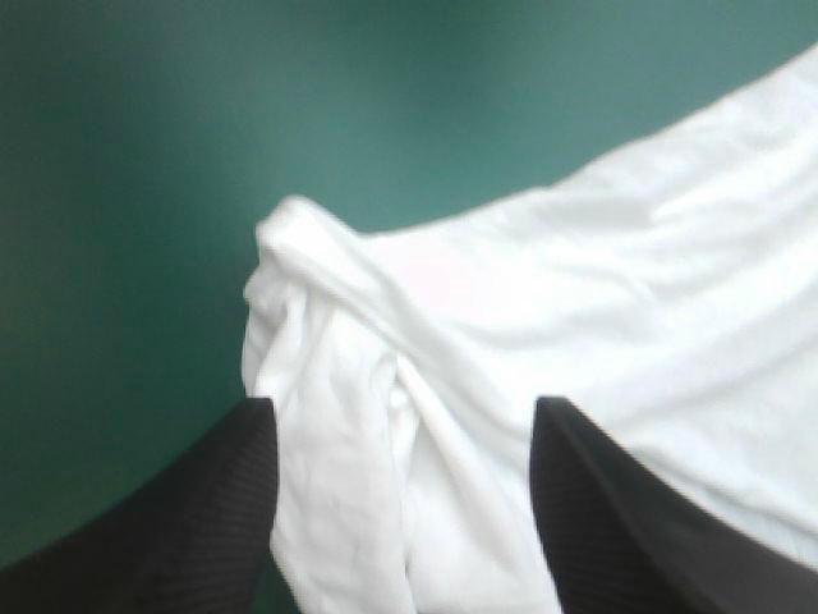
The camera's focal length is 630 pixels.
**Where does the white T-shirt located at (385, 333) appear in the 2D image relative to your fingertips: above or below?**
The white T-shirt located at (385, 333) appears above the fingertips in the 2D image.

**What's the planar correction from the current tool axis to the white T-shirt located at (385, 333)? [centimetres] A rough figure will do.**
The gripper should go 1 centimetre left and 5 centimetres down.

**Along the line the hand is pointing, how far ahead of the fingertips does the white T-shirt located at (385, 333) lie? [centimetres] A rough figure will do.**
Still 14 centimetres.

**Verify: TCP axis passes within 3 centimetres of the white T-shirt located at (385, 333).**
No

